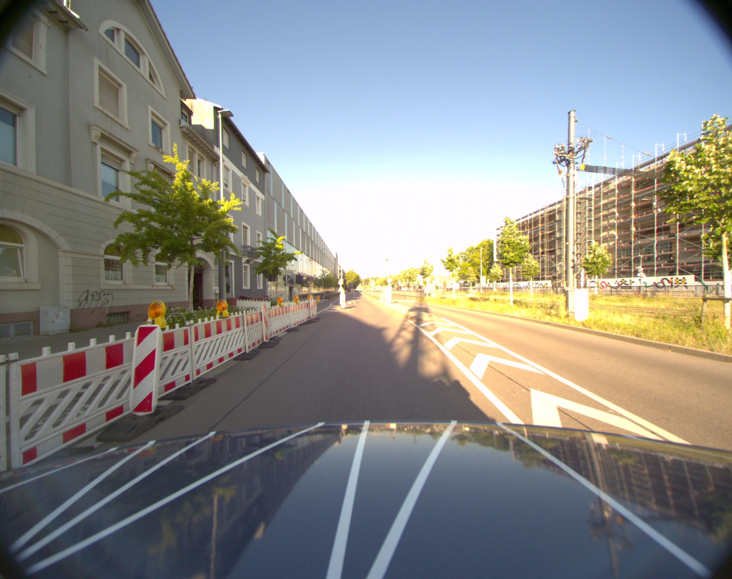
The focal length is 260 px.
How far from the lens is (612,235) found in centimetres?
4430

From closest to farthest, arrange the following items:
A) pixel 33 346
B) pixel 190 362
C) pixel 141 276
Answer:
pixel 190 362
pixel 33 346
pixel 141 276

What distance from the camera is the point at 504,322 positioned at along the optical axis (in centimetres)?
1178

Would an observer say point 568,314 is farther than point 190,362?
Yes

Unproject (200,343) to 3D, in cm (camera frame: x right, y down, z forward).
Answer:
(-296, 90, 455)

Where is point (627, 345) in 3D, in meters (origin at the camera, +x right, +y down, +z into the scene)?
(6.60, 1.35, 6.54)

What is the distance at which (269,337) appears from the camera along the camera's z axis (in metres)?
8.02

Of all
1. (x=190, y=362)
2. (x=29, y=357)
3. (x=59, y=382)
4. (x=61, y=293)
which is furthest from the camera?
(x=61, y=293)

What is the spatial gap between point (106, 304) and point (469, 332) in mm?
14452

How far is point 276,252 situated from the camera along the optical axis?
20244 millimetres

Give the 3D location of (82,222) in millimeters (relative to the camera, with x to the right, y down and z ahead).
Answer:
(-10742, -2610, 9671)

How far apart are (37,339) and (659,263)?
63397mm

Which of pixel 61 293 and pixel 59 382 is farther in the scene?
pixel 61 293

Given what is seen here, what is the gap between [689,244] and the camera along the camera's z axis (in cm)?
3747

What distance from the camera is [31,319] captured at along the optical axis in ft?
27.0

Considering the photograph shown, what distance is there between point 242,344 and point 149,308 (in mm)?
10224

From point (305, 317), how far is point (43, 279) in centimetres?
886

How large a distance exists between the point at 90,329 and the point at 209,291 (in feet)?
28.0

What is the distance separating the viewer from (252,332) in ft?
22.0

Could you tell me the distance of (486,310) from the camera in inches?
606

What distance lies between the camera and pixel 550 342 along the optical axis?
7.46m

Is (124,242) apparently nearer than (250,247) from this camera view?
Yes

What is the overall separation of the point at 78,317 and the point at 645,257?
59.7 meters
